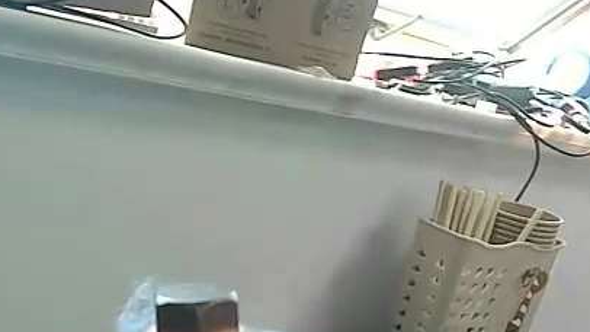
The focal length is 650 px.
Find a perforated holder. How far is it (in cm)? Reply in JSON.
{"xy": [474, 287], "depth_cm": 62.8}
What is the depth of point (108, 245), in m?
0.545
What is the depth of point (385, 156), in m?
0.662
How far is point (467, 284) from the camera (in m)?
0.622
